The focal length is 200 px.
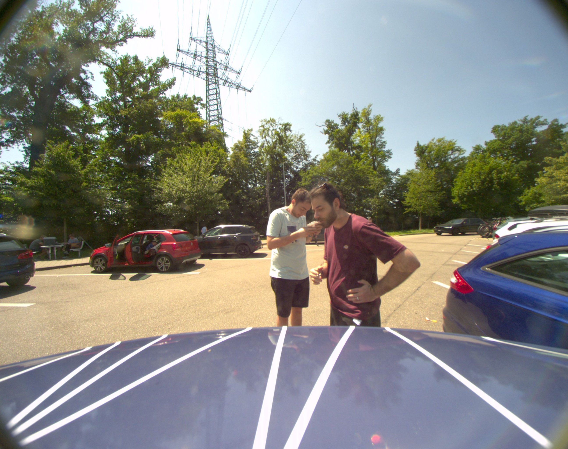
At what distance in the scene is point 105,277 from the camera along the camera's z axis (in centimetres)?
699

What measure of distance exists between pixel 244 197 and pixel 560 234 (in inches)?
855

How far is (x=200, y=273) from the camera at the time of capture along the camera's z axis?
7222 mm

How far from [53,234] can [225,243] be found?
17834 mm

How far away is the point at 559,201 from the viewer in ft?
45.8

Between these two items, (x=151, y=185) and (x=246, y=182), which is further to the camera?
(x=246, y=182)

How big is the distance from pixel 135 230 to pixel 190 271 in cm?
1746

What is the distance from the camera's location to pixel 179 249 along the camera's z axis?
23.1ft

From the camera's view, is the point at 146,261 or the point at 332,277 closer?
the point at 332,277

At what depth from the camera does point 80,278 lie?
23.1 feet

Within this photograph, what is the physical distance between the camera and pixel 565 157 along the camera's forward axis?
552 inches

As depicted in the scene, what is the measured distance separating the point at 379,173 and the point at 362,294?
41.5 meters

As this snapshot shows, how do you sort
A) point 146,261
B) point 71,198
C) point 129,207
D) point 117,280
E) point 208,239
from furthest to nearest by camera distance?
point 129,207 → point 71,198 → point 208,239 → point 146,261 → point 117,280

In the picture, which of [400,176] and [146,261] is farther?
[400,176]

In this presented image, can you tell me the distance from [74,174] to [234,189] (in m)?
13.4

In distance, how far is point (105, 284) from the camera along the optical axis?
241 inches

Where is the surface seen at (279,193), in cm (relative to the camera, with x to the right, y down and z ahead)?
(-78, -485, 2914)

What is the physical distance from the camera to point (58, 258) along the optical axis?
11.8m

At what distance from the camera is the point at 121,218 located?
18965 mm

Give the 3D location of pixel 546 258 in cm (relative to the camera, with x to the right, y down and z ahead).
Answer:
(182, 22, 139)

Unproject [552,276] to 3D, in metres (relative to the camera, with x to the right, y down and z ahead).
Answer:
(1.68, 0.31, 1.25)

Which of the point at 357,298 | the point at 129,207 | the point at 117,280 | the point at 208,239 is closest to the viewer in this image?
the point at 357,298

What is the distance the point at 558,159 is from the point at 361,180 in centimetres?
1648
